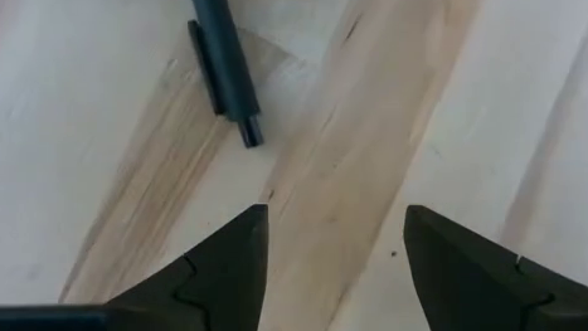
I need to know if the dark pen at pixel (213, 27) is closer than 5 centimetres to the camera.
No

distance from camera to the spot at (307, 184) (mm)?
136 millimetres

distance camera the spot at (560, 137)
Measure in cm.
15.1 centimetres

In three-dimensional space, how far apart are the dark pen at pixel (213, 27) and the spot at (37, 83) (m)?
0.054 metres

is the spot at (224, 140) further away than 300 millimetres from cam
No

